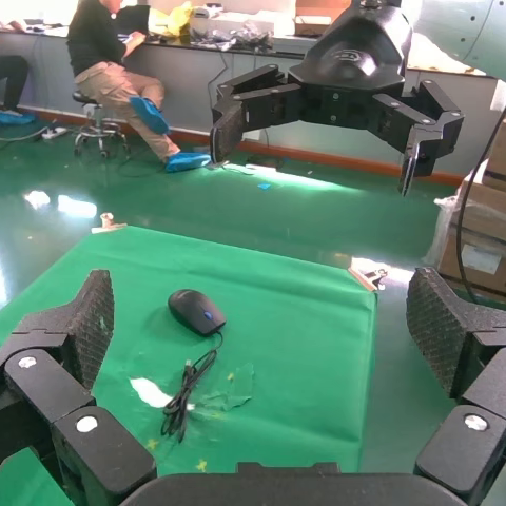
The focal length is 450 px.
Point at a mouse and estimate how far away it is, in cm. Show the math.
Pixel: (196, 311)
Endpoints: (176, 292), (215, 331)
Span in pixels = sqrt((215 - 176)**2 + (331 - 292)**2) = 55 px
Actual span ~ 8.5 cm
Depth = focal length * actual span / span in pixels = 450 * 8.5 / 55 = 69.5 cm
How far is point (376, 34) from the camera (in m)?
0.330
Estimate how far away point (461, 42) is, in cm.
55.2
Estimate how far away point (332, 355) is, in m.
0.609
